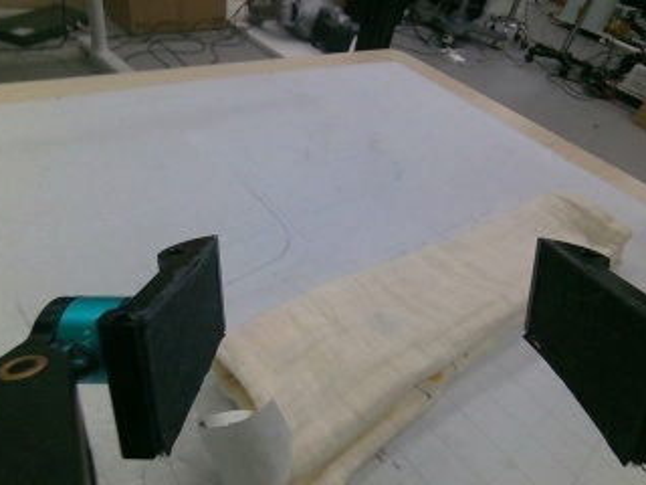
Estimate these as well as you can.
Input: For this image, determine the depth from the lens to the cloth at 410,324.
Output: ~0.210 metres.
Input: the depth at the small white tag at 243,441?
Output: ~0.139 metres.
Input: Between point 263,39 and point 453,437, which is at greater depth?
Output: Point 263,39.
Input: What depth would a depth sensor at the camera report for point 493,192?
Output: ~0.365 metres.
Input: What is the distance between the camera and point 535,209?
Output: ~0.321 metres.
